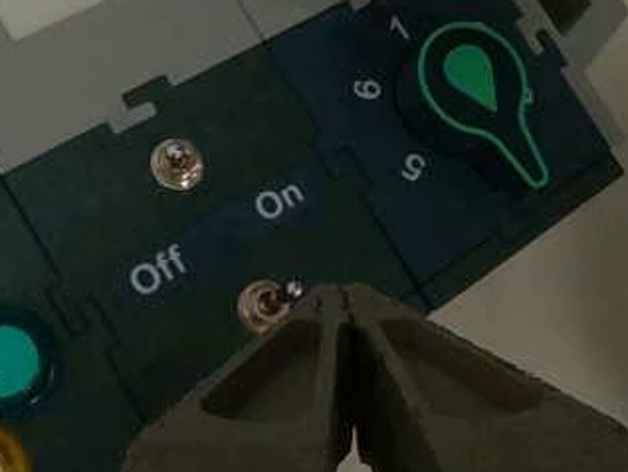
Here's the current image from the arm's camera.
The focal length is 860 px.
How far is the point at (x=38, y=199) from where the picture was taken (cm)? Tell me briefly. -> Approximately 25.9 cm.
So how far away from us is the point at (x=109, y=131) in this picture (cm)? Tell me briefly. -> I'd say 26.9 cm.
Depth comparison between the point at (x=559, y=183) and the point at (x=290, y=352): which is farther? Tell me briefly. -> The point at (x=559, y=183) lies farther out.
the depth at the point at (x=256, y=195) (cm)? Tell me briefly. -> It's roughly 28.0 cm from the lens.
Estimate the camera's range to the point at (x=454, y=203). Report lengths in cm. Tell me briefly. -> Close to 30.1 cm.
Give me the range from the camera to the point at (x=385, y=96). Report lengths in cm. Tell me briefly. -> Looks like 30.1 cm.
